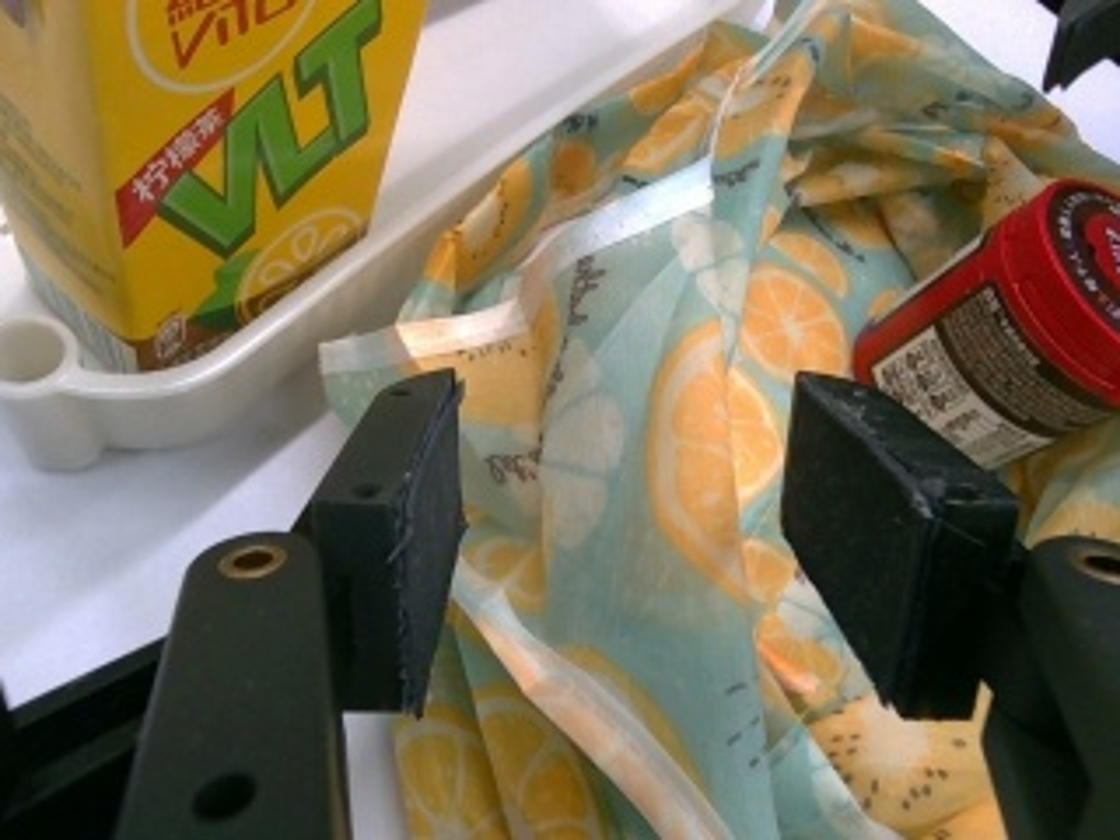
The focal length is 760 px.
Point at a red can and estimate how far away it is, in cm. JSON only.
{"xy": [1062, 327], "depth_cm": 19.2}
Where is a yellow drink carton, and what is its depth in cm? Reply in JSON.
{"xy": [187, 117], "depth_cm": 11.5}
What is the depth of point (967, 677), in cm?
7.6
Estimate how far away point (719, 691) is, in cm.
10.2
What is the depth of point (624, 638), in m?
0.110
